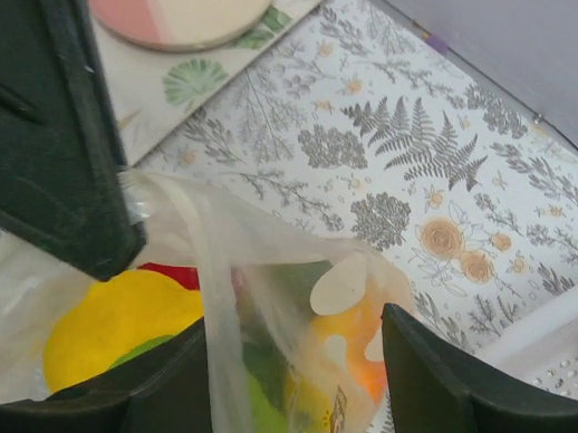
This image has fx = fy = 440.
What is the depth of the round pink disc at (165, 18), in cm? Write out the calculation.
Actual size ≈ 16.7 cm
Opposite edges: (99, 18), (257, 18)
Size in pixels = 257 − 99 = 158 px
Distance = focal length × actual size ÷ size in pixels = 440 × 16.7 ÷ 158 = 46.5 cm
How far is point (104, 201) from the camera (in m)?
0.098
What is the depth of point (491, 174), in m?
0.442
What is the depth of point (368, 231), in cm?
41.0
